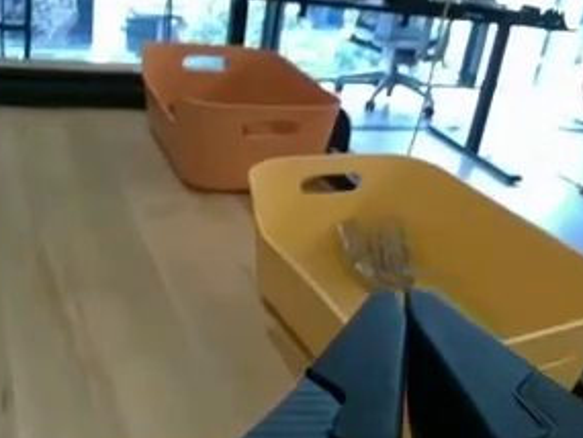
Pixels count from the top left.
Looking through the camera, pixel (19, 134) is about sixty-one centimetres away.
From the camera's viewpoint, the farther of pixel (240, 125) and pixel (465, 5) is pixel (465, 5).
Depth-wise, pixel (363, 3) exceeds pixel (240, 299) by two hundred eight centimetres.
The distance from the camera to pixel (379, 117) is three hundred eighty centimetres.
